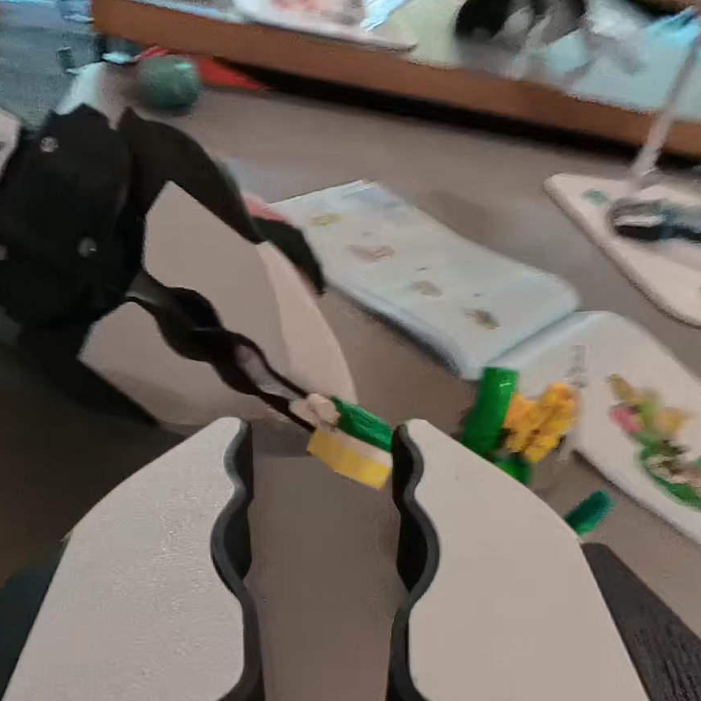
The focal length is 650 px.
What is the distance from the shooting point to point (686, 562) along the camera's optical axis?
28.5cm

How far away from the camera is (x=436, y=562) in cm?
8.7

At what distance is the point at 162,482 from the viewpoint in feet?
0.338

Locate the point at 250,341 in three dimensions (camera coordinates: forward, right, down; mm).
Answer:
(182, -28, 0)

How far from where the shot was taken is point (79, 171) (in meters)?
0.221

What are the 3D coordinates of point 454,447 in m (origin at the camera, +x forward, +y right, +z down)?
(0.115, 0.018, 0.018)

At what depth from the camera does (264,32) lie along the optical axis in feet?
2.049

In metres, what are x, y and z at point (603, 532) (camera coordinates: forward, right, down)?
(0.290, 0.114, 0.085)

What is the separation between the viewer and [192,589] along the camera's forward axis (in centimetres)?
8.1

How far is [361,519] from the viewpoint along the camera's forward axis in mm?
265

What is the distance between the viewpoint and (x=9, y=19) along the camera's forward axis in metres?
2.923

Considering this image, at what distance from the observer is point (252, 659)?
0.071 meters
